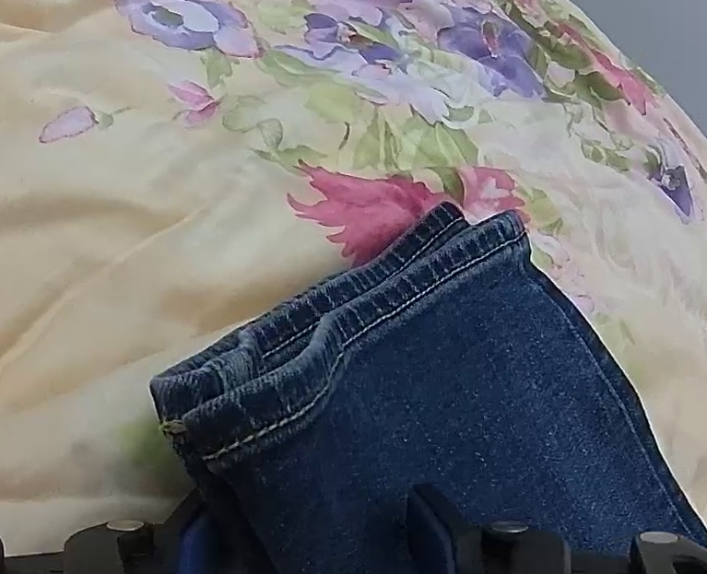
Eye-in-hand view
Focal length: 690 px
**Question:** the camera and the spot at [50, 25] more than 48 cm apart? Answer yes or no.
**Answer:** No.

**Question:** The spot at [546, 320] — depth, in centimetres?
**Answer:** Depth: 23.5 cm.

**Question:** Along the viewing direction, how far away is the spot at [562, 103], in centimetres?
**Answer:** That's 46.0 cm.

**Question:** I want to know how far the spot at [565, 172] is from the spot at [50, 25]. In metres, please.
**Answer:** Just about 0.281 m.

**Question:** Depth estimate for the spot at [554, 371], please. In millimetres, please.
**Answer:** Depth: 231 mm.

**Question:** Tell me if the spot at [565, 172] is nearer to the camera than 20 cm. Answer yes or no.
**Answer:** No.

